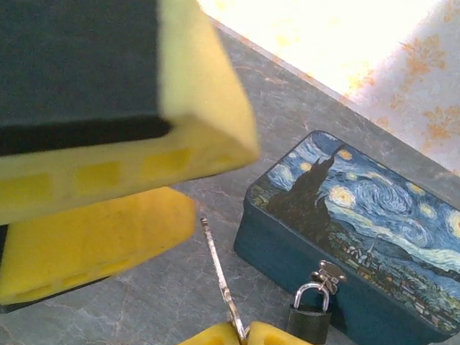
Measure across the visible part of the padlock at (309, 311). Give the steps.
Actual span: about 3.1 cm
Opposite edges: (290, 309), (330, 315)
Span in the image = sqrt((330 - 290)^2 + (315 - 309)^2) = 40 px
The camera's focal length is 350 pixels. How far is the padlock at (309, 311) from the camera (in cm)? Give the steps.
Depth = focal length * actual span / span in the image = 350 * 3.1 / 40 = 27.1 cm
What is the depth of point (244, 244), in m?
0.300
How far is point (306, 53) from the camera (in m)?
0.559
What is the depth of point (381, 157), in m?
0.459
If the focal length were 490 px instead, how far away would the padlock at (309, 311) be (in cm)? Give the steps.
Depth = focal length * actual span / span in the image = 490 * 3.1 / 40 = 38.0 cm
